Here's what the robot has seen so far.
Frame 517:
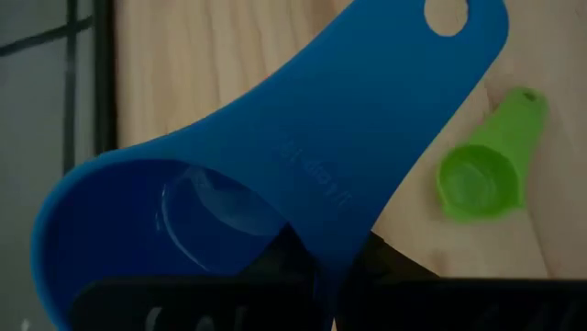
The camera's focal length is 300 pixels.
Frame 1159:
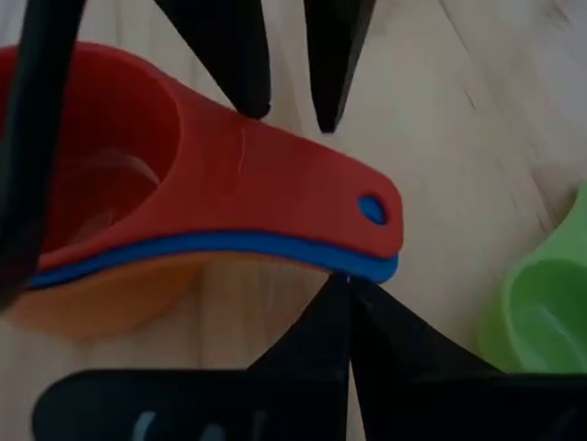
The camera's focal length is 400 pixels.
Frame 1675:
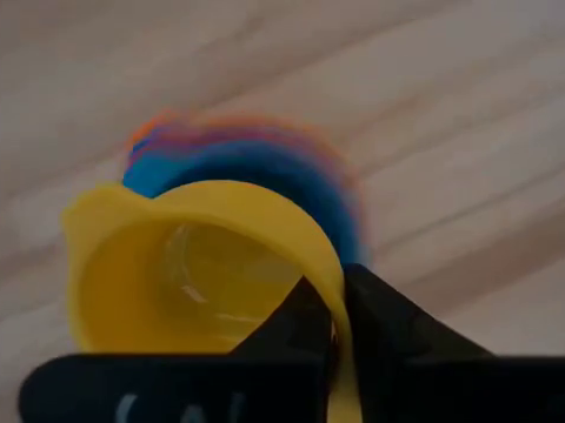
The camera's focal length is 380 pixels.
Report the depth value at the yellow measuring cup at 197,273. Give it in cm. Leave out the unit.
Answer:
12.6
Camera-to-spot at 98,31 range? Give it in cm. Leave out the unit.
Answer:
15.5
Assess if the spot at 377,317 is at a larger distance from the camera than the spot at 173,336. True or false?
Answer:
False.
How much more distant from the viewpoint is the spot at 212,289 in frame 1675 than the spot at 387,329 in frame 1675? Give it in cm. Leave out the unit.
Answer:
6.2
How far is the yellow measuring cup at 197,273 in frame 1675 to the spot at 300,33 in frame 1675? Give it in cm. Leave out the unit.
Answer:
10.8
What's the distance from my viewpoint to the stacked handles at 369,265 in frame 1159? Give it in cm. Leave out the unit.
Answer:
10.5
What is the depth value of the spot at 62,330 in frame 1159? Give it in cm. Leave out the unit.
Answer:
12.9
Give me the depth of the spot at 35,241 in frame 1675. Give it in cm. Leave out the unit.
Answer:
17.4
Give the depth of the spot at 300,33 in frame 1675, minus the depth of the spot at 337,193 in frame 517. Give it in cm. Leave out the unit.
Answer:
7.8
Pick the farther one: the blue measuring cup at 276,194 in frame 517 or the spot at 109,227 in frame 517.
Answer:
spot at 109,227 in frame 517
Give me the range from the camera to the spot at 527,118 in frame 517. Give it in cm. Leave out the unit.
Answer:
23.3
